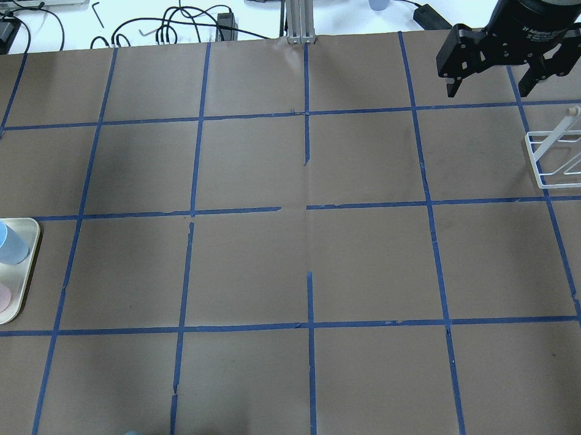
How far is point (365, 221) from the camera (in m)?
0.865
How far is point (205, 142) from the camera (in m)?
0.967
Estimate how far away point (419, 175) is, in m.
0.902
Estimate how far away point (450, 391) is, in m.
0.729
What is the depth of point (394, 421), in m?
0.713
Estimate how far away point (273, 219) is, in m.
0.874
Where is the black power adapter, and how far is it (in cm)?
(425, 16), 116.3 cm
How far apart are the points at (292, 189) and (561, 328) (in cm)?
56.5
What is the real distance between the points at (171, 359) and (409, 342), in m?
0.429
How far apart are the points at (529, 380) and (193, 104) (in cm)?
88.5
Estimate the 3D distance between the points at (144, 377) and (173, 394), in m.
0.062
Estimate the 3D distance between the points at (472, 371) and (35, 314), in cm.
81.5
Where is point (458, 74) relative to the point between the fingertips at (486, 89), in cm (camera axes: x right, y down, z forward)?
-5.4, -0.5, -4.6
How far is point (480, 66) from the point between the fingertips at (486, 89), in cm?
7.8
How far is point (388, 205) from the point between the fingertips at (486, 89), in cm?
35.4
